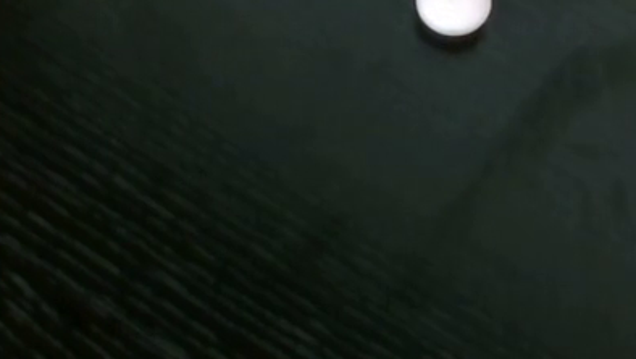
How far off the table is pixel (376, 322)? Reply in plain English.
It's 0.0 inches up.
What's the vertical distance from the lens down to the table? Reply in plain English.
It's 9.9 inches up.
